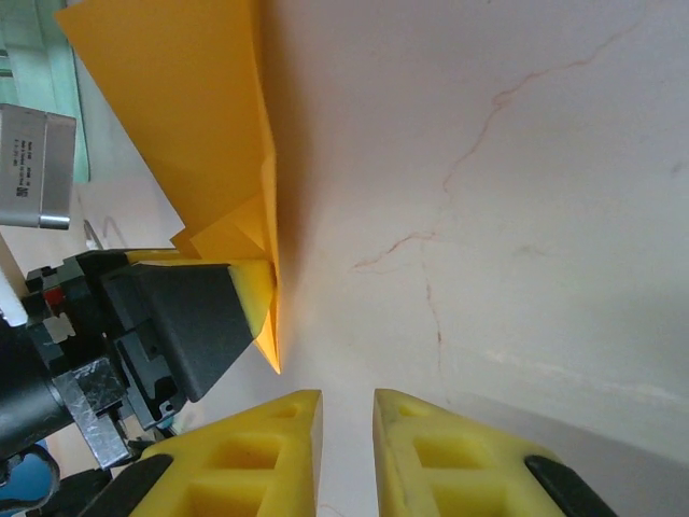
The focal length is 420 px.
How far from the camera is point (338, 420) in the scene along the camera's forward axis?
0.675 ft

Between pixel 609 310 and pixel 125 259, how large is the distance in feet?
0.660

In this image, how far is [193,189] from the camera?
7.87 inches

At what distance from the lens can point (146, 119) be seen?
0.633ft

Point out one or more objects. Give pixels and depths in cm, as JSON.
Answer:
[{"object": "paper plane", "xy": [184, 119], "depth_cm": 19.3}]

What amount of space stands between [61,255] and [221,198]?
1.962 ft

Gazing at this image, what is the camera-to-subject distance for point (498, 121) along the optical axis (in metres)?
0.109

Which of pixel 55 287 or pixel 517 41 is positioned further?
pixel 55 287

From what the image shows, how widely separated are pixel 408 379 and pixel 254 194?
107 mm

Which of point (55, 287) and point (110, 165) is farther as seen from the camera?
point (110, 165)

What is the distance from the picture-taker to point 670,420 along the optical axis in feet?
0.310

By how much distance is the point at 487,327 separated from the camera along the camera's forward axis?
0.127 m

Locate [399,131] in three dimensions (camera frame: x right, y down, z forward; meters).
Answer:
(0.018, -0.041, 0.135)

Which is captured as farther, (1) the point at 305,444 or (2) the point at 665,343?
(2) the point at 665,343

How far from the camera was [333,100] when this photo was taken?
0.157 metres

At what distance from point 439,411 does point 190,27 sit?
18.5cm

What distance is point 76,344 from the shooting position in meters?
0.157

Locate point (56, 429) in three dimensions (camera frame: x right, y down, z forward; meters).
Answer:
(-0.113, 0.068, 0.166)
